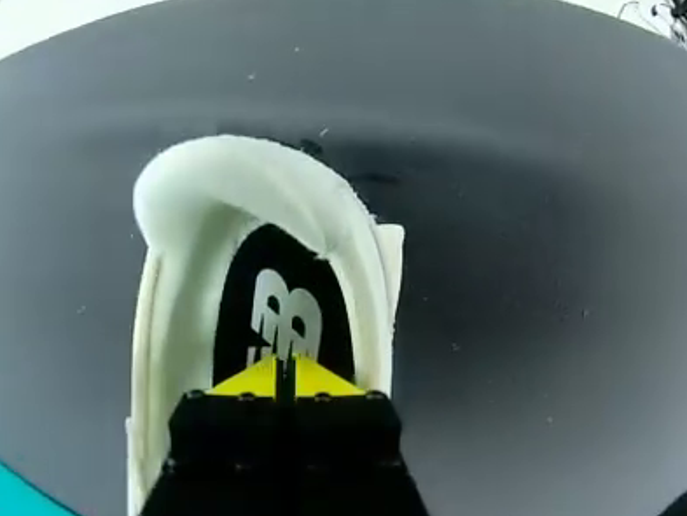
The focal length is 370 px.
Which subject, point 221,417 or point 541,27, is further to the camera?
point 541,27

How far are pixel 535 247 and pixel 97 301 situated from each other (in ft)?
0.834

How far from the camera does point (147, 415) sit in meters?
0.098

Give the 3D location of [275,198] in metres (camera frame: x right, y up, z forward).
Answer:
(-0.017, 0.015, 0.089)

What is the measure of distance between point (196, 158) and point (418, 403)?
0.154 m

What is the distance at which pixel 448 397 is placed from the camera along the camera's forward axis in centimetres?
17.6

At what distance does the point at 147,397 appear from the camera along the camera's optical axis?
3.96 inches

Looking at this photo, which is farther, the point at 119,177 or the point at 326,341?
the point at 119,177

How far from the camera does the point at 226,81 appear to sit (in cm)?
18.9

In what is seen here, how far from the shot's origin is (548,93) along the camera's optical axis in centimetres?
17.7

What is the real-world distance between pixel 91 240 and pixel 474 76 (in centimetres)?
25.1

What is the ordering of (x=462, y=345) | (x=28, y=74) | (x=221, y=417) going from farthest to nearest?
(x=28, y=74) → (x=462, y=345) → (x=221, y=417)

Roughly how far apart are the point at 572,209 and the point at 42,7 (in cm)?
219.6

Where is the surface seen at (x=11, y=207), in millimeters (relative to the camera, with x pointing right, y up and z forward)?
(-256, 34, 199)

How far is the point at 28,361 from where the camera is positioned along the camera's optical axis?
0.193m

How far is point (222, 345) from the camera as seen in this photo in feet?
0.404

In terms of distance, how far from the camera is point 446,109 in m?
0.181
